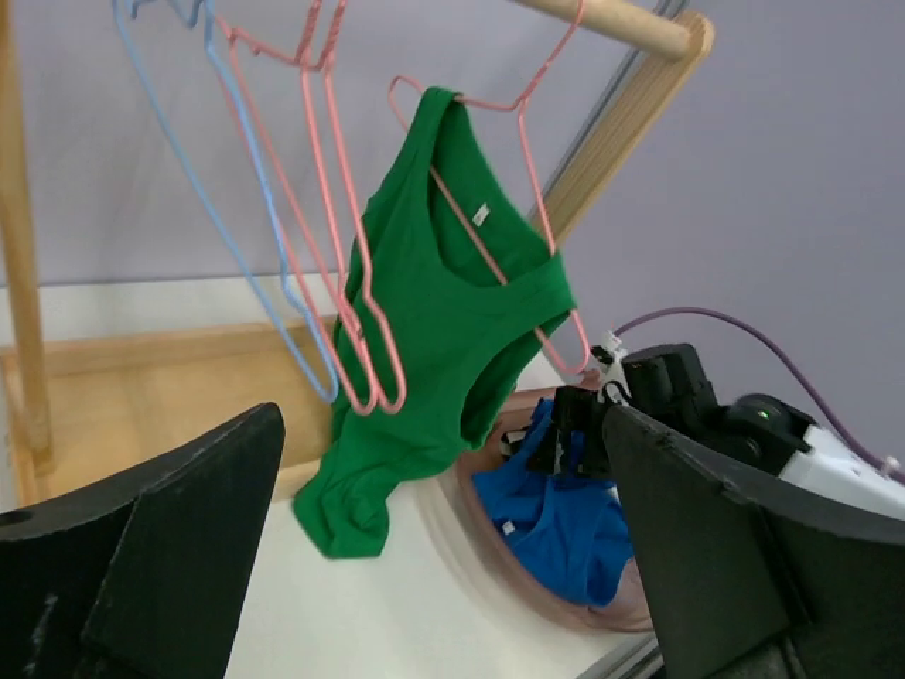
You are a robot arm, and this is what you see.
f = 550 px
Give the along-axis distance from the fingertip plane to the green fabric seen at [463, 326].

Around 0.273 meters to go.

